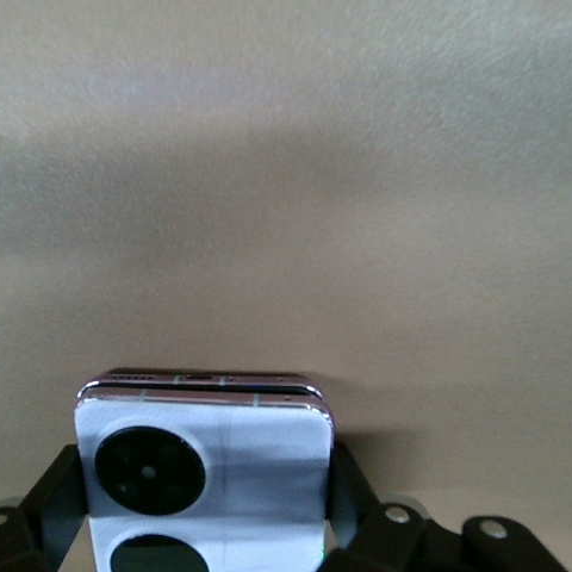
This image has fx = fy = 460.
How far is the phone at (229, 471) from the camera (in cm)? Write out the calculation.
Physical size ≈ 7.1 cm
Endpoints: (84, 471), (328, 471)
Size in pixels = 328 − 84 = 244 px
Distance from the camera = focal length × physical size ÷ size in pixels = 460 × 7.1 ÷ 244 = 13.4 cm
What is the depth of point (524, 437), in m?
0.135
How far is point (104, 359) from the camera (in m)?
0.139
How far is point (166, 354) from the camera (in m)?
0.137
